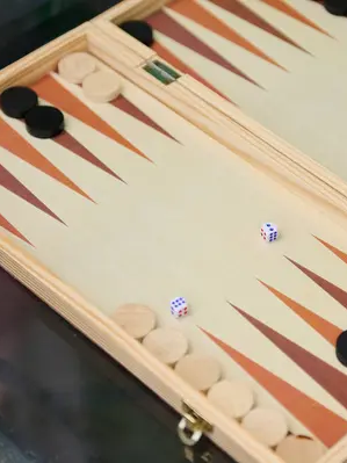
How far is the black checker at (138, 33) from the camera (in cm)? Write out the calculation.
Edges: (121, 22), (153, 43)
True size ~ 2.9 cm
Size in the image = sqrt((153 - 121)**2 + (43 - 22)**2) = 38 px
Focal length ~ 2090 px
Distance = focal length * true size / size in the image = 2090 * 2.9 / 38 = 159.5 cm
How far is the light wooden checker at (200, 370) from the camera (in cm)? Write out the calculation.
Edges: (183, 356), (215, 383)
True size ~ 2.7 cm
Size in the image = sqrt((215 - 183)**2 + (383 - 356)**2) = 42 px
Distance = focal length * true size / size in the image = 2090 * 2.7 / 42 = 134.4 cm
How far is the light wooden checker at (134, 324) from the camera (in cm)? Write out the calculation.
Edges: (121, 305), (150, 331)
True size ~ 2.6 cm
Size in the image = sqrt((150 - 121)**2 + (331 - 305)**2) = 39 px
Distance = focal length * true size / size in the image = 2090 * 2.6 / 39 = 139.3 cm
